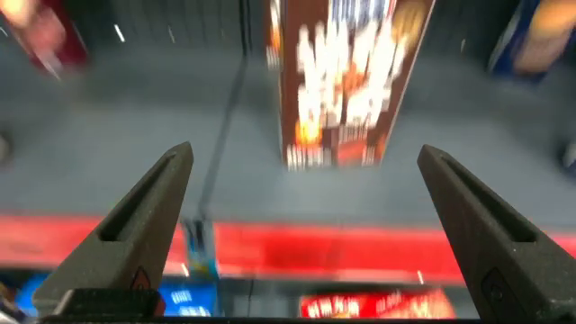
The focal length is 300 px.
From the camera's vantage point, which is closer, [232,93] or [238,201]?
[238,201]

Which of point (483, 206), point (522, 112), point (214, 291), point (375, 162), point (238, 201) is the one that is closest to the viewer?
point (483, 206)

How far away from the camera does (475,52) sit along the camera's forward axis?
415 millimetres

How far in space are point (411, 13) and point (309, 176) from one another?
0.468 feet

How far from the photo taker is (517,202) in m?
0.24

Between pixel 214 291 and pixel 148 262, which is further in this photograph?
pixel 214 291

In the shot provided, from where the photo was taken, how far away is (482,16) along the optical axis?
379mm

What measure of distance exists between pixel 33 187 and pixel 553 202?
0.43 meters

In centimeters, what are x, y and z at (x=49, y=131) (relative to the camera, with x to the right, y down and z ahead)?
(-24.0, -3.0, 29.1)

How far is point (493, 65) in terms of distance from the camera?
1.239ft

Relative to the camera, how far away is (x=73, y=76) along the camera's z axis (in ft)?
1.19

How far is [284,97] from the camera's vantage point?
217 millimetres

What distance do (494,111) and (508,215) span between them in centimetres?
31.0

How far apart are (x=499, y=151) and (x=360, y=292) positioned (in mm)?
365

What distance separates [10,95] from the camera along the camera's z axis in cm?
33.1

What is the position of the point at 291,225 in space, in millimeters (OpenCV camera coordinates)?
(2, 48, 224)

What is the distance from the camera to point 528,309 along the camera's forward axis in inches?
2.60

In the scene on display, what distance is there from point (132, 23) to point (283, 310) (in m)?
0.56

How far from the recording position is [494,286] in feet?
0.26

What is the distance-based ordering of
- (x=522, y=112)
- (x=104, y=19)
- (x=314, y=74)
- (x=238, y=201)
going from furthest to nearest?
(x=104, y=19)
(x=522, y=112)
(x=238, y=201)
(x=314, y=74)

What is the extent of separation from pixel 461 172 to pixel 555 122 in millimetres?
321

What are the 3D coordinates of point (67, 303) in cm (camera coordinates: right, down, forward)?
(-4.3, 2.8, 5.6)

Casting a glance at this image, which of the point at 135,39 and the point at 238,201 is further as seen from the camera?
the point at 135,39
